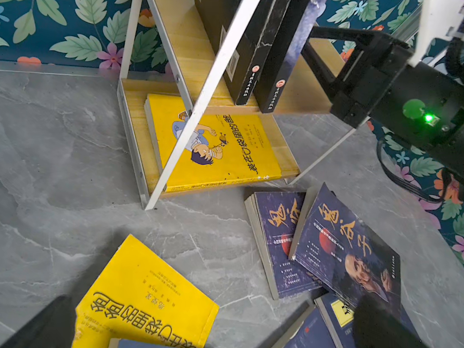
[request] In this frame rotated by 180 degrees, is the navy book located at (338, 248) to the left or right of the yellow book located at (228, 155)?
[reply] left
[request] Which of the image's two halves, right or left, should you print if you want the navy book located at (338, 248) out of the print?
[reply] left
[request] Compared with the yellow book located at (228, 155), does the navy book located at (338, 248) have more room between it and the photo's top edge?
[reply] yes
